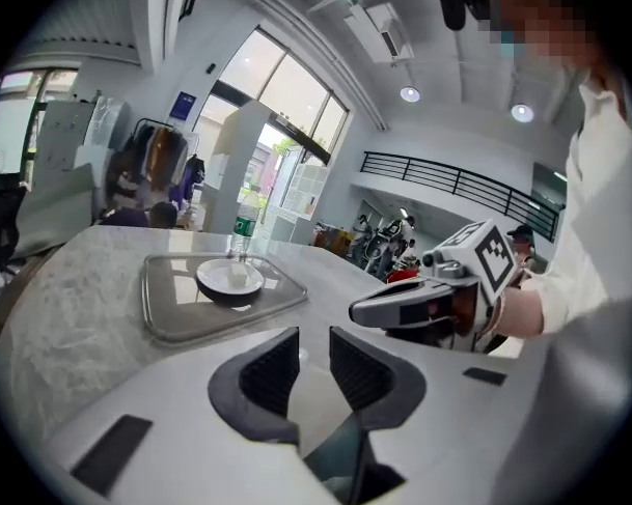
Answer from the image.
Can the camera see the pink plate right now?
no
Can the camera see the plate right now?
yes
